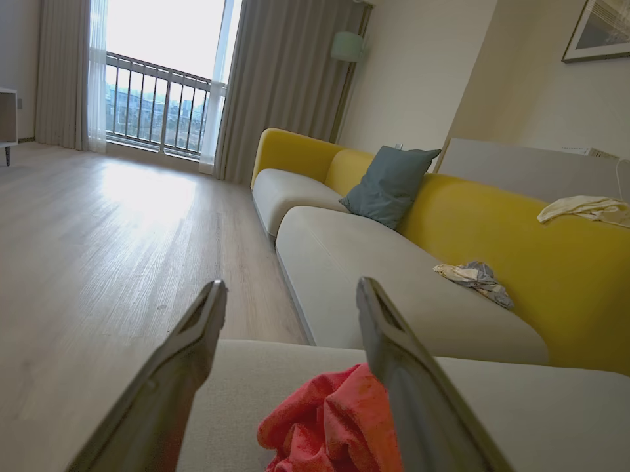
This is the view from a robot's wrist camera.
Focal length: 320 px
the spot at pixel <428, 95> farther than the spot at pixel <560, 105> by	0.6 meters
the spot at pixel <417, 77> observed depth	2.5 meters
the spot at pixel <288, 133> z distance from camera	2.8 meters
depth reading for the spot at pixel <477, 368>	0.6 meters
the spot at pixel <194, 96> distance to camera	3.3 meters
camera depth of the spot at pixel <76, 255>	1.2 meters
